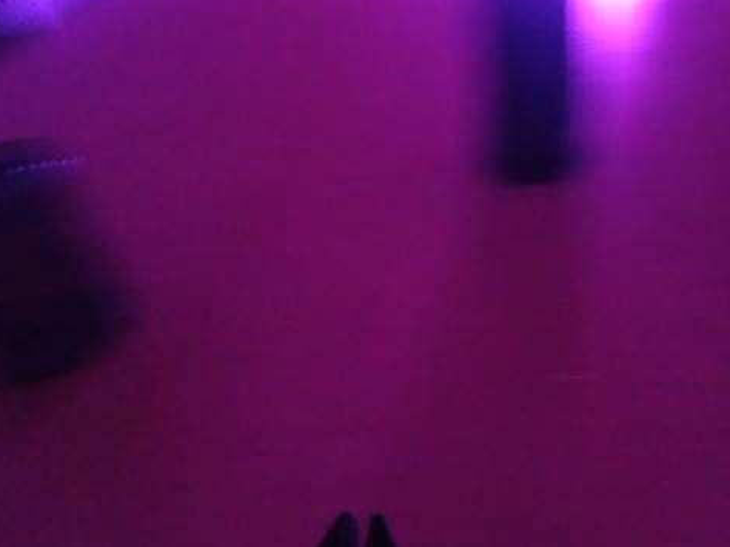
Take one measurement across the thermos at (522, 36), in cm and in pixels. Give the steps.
Physical size ≈ 3.8 cm
Edges: (497, 37), (566, 36)
Apparent size = sqrt((566 - 497)^2 + (37 - 36)^2) = 69 px
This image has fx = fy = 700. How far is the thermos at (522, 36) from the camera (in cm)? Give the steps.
Depth = focal length * physical size / apparent size = 700 * 3.8 / 69 = 38.6 cm
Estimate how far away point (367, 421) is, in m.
0.31
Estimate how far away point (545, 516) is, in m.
0.26
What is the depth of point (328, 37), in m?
0.67
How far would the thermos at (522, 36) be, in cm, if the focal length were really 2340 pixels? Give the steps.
Depth = focal length * physical size / apparent size = 2340 * 3.8 / 69 = 128.9 cm
